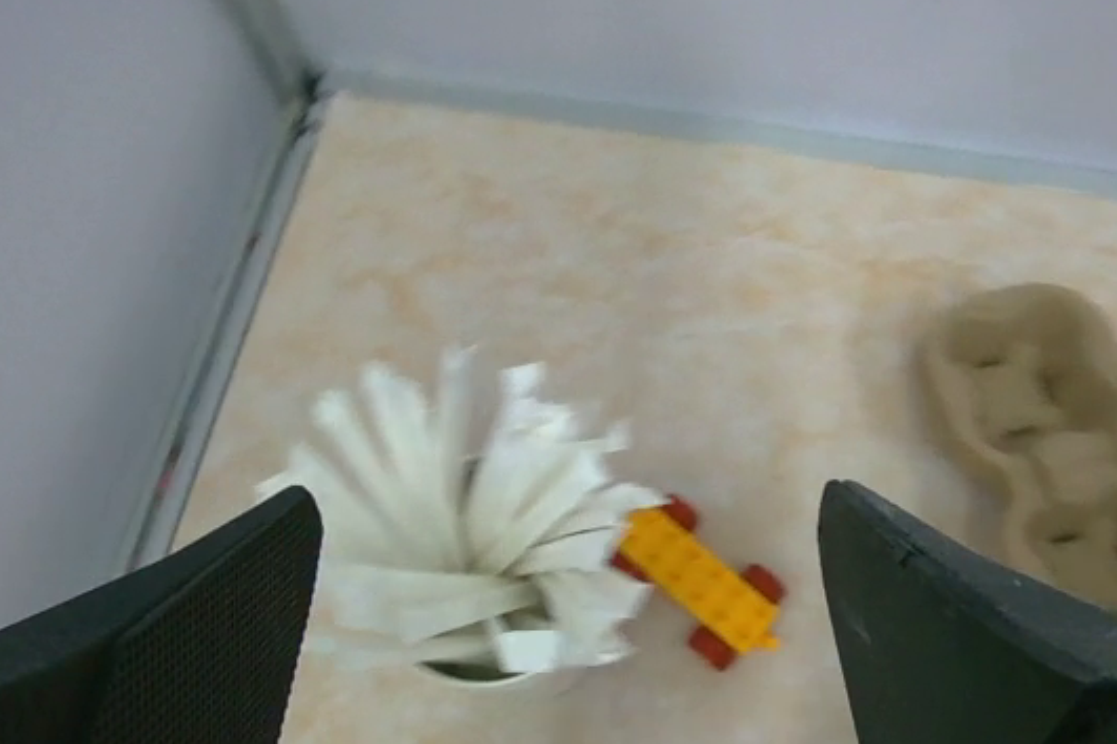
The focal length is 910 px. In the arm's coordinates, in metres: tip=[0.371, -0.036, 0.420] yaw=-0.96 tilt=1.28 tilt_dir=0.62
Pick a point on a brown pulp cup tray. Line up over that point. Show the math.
Brown pulp cup tray: pixel (1071, 450)
Spot straight below the gripper: (589, 651)
Offset right in the picture: about 0.256 m
Offset up in the picture: about 0.120 m
Picture right, in the arm's axes = (cos(yaw), sin(yaw)) = (cos(-0.96), sin(-0.96)) = (0.574, -0.819)
Picture up, in the arm's axes = (-sin(yaw), cos(yaw)) = (0.819, 0.574)
Move = offset right * picture right + offset up * picture up = 0.256 * (0.574, -0.819) + 0.120 * (0.819, 0.574) = (0.245, -0.141) m
Target = tip + move = (0.371, -0.036) + (0.245, -0.141) = (0.616, -0.177) m
Length of the move = sqrt(0.245^2 + (-0.141)^2) = 0.283 m
Lined up already (within 0.02 m)? 0.283 >= 0.02, so no
